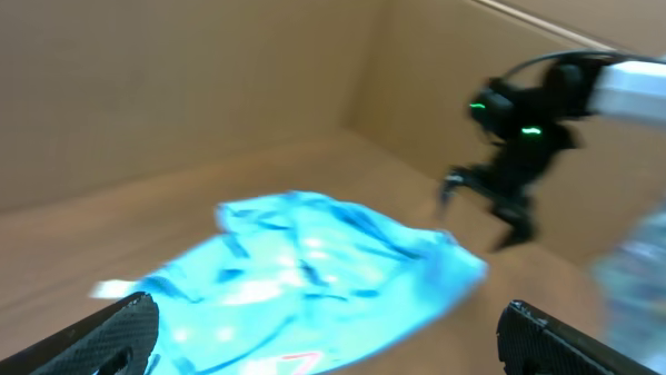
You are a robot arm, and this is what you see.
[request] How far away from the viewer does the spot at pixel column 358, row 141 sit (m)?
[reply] Approximately 1.08 m.
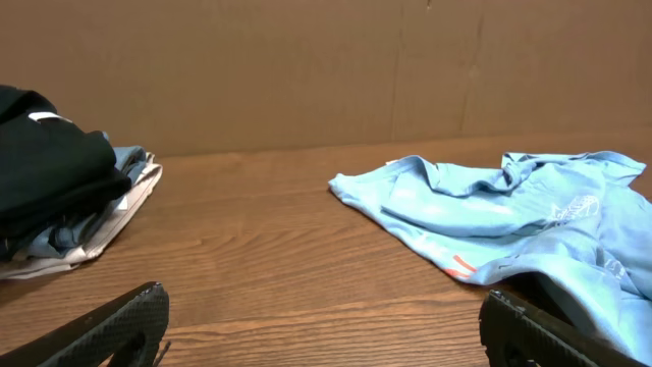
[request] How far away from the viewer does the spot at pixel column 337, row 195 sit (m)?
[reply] Approximately 0.47 m.
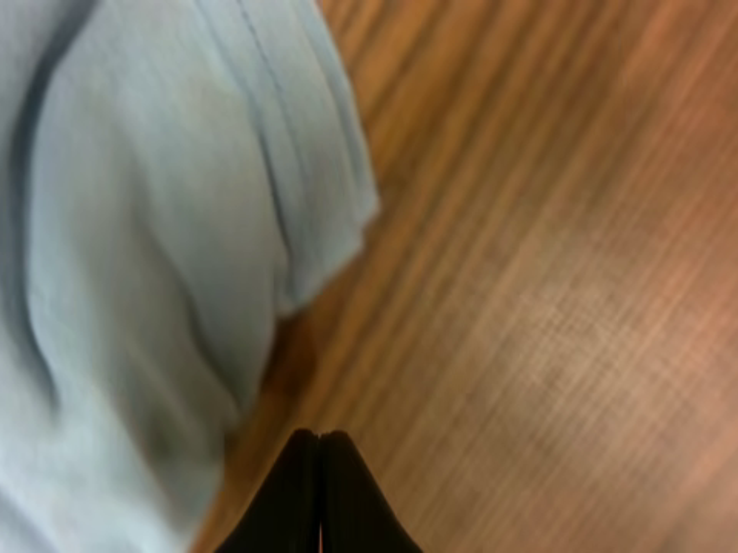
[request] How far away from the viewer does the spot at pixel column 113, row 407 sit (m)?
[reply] Approximately 0.10 m.
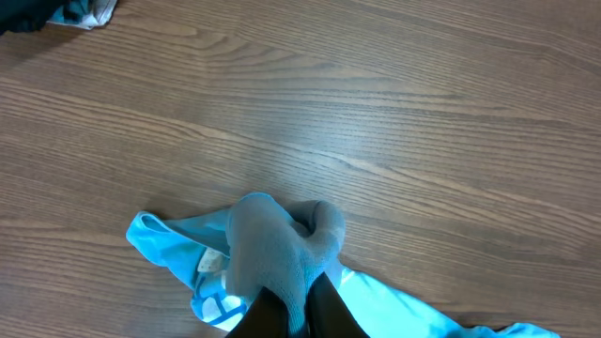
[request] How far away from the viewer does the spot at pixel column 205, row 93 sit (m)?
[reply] Approximately 0.39 m.
